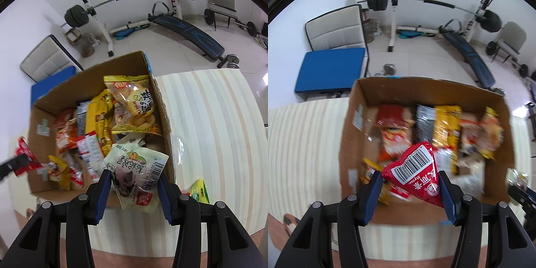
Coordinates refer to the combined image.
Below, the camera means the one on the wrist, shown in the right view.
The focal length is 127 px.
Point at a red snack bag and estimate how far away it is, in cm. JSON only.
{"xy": [416, 173], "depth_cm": 10.0}
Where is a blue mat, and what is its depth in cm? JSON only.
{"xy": [329, 70], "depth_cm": 50.8}
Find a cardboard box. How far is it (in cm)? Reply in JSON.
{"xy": [358, 115], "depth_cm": 22.9}
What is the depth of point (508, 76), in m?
1.277
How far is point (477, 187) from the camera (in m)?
0.210
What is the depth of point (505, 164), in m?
0.224
